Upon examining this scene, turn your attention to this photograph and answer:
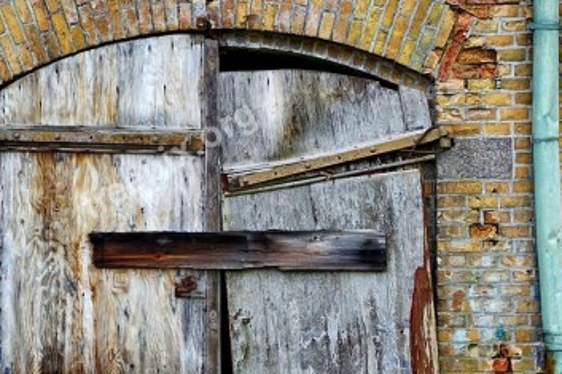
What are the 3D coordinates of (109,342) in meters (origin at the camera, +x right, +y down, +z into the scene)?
(-0.98, 0.89, 4.24)

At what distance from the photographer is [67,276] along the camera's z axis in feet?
13.9

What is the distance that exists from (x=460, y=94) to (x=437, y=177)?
0.48 metres

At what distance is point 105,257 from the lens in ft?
13.9

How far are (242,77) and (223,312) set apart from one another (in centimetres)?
136

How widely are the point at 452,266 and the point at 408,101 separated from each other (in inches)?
37.6

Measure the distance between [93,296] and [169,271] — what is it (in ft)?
1.51

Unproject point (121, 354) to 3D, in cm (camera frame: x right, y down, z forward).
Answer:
(-90, 95, 424)

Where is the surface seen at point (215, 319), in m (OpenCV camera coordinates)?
(-0.37, 0.75, 4.28)

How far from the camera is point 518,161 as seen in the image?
437 cm

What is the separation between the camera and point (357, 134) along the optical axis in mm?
4369

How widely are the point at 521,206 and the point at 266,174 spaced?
1.41 metres

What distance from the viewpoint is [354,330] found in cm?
432

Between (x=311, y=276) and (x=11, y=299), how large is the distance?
1705mm

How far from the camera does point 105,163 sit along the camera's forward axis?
427cm

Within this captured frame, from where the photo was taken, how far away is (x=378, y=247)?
4.29 m

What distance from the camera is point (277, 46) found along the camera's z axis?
4.39 meters

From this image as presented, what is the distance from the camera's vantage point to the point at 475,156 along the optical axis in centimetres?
437
